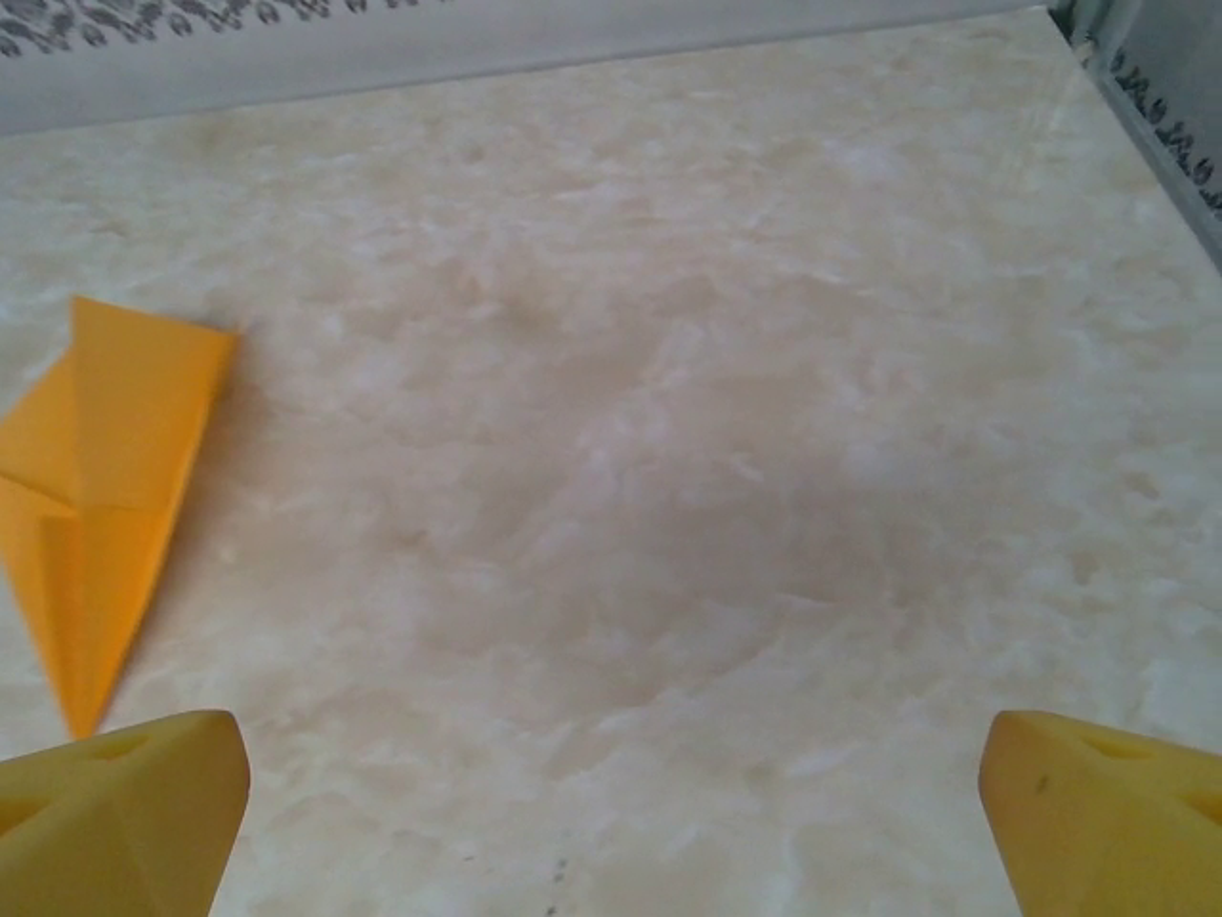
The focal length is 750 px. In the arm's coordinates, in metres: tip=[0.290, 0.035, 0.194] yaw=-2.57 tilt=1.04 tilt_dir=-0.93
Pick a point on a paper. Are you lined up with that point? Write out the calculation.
Paper: at (100, 444)
Going straight down, the gripper lands at: (676, 879)
Offset right in the image ≈ -0.232 m
Offset up in the image ≈ 0.161 m
Image right, in the arm's axes = (cos(yaw), sin(yaw)) = (cos(-2.57), sin(-2.57)) = (-0.841, -0.541)
Image up, in the arm's axes = (-sin(yaw), cos(yaw)) = (0.541, -0.841)
Move = offset right × image right + offset up × image up = -0.232 × (-0.841, -0.541) + 0.161 × (0.541, -0.841) = (0.282, -0.010) m
Target = tip + move = (0.290, 0.035) + (0.282, -0.010) = (0.572, 0.025) m
Distance to move = √(0.282² + (-0.010)²) = 0.282 m
Lined up (within 0.02 m)? 0.282 ≥ 0.02, so no
